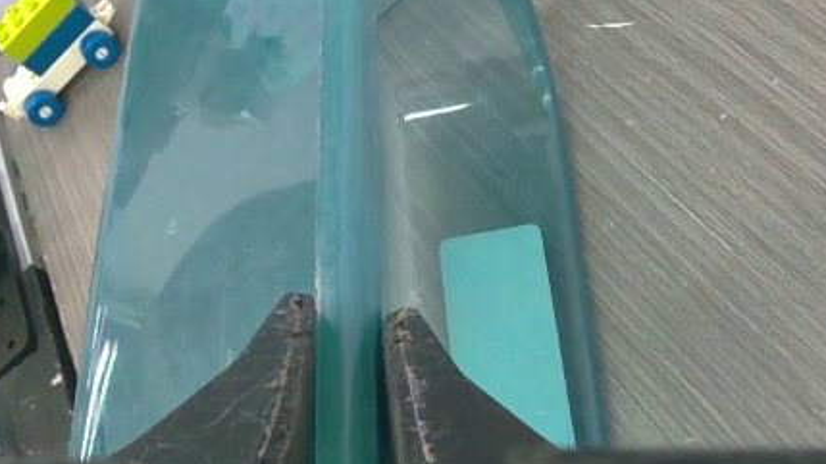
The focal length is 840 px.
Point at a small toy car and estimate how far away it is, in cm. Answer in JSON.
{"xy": [52, 35], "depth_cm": 62.1}
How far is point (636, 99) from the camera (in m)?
0.405
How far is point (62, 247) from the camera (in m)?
0.585
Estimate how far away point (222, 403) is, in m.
0.095
